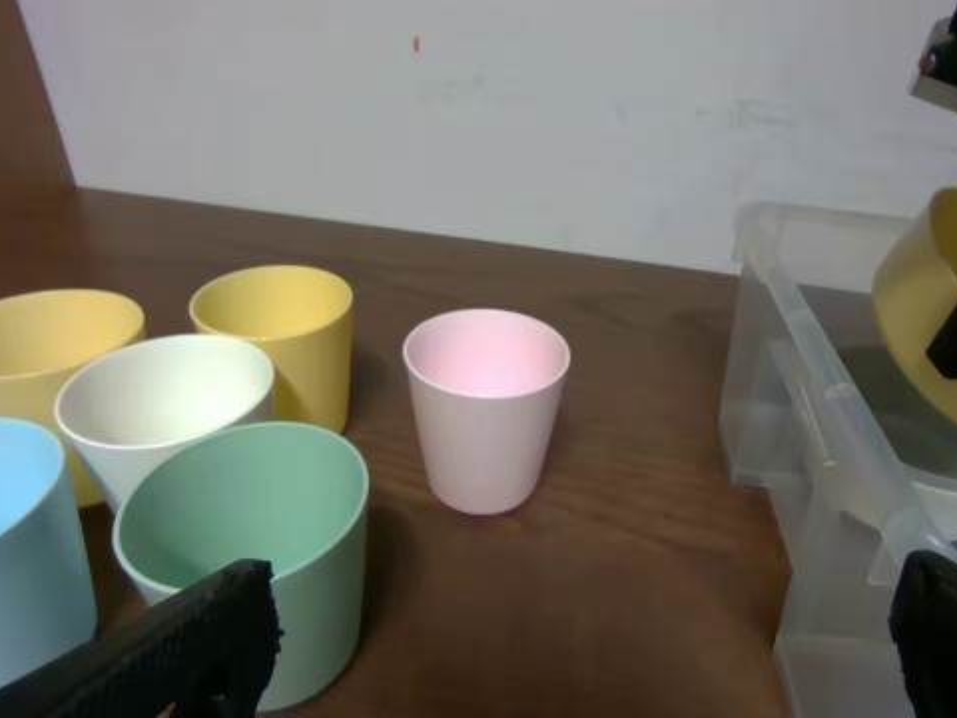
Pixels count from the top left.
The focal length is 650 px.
How far forward until the jaws are level with the white cup at (180, 387), in cm? Answer: I'd say 18.5 cm.
What side-to-side motion aligns the claw with the pink cup at (485, 356), in cm? Answer: Approximately 4.6 cm left.
Can you tell how far the pink cup at (485, 356) is from the camera, in cm? Answer: 34.2 cm, roughly.
How far ahead, along the approach direction, is the green cup at (256, 495) from the gripper fingers, in cm? Answer: Roughly 13.3 cm ahead of the tips.
Is the gripper to the left of the white cup at (180, 387) in the image? Yes or no? Answer: No.
How much left-right adjustment before the fingers are lined up with the yellow cup at (12, 348), in cm? Answer: Approximately 26.4 cm left.
Where's the green cup at (256, 495) relative to the claw, left or right? Answer: Pretty sure it's left.
